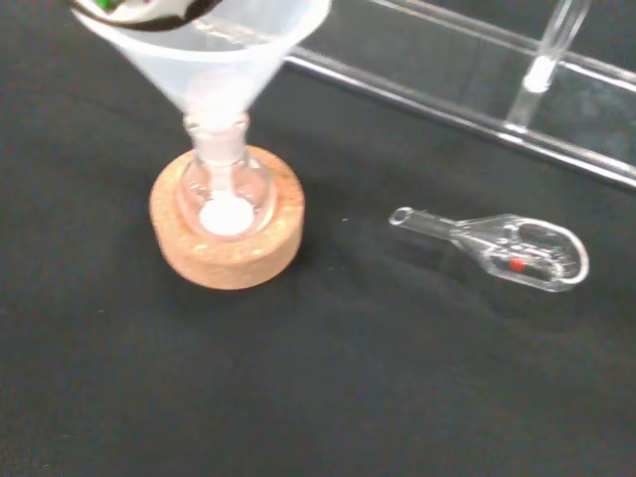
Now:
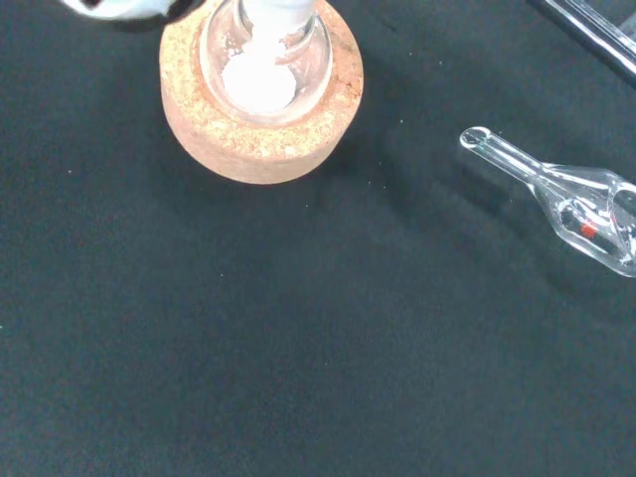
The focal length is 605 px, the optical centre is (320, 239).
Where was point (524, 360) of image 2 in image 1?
[492, 377]
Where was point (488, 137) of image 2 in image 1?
[410, 213]
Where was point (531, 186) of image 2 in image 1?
[455, 241]
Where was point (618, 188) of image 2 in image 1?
[519, 224]
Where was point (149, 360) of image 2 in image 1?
[181, 440]
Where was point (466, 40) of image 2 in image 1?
[380, 153]
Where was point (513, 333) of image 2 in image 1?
[476, 357]
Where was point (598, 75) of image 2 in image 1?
[490, 153]
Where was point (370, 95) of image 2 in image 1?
[314, 206]
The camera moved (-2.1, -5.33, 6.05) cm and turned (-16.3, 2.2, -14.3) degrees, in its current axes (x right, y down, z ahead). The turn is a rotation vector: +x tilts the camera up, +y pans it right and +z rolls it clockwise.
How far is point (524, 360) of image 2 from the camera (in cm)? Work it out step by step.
Same point in image 1: (492, 377)
Lens distortion: small
Without the rotation = (492, 377) rotated by (16.3, -2.2, 14.3) degrees = (445, 237)
Disparity in y = 237 − 360 = -123 px
Pixels from centre = 237 − 239 = -2 px
Depth = (focal length × move down − pixels from centre × move ahead) / disparity = (605 × (-5.33) − (-2) × 6.05) / (-123) = (-3224.65 − (-12.1)) / (-123) = -3212.55 / (-123) = 26.1 cm
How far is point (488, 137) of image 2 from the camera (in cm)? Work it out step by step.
Same point in image 1: (410, 213)
Lens distortion: small
Without the rotation = (410, 213) rotated by (16.3, -2.2, 14.3) degrees = (416, 58)
Disparity in y = 58 − 137 = -79 px
Pixels from centre = 58 − 239 = -181 px
Depth = (focal length × move down − pixels from centre × move ahead) / disparity = (605 × (-5.33) − (-181) × 6.05) / (-79) = (-3224.65 − (-1095.05)) / (-79) = -2129.6 / (-79) = 27.0 cm
